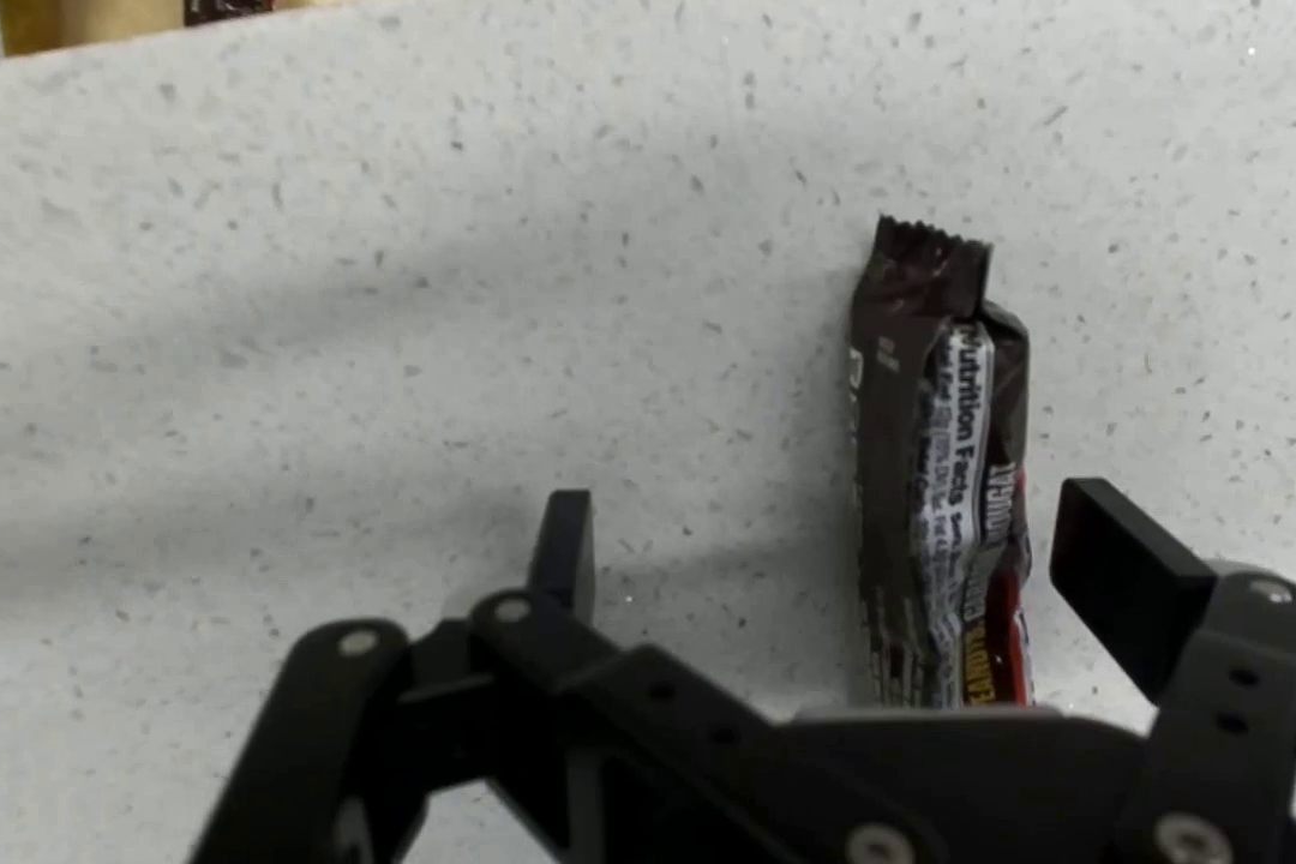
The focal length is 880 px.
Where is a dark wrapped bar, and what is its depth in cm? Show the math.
Pixel: (936, 503)
Edges: (855, 462), (1022, 463)
Apparent span = √((1022 - 855)² + (463 - 462)²) = 167 px
Real span ≈ 2.8 cm
Depth = focal length × real span / apparent span = 880 × 2.8 / 167 = 14.8 cm
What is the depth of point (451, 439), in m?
0.168
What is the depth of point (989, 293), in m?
0.167
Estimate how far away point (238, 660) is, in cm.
18.1
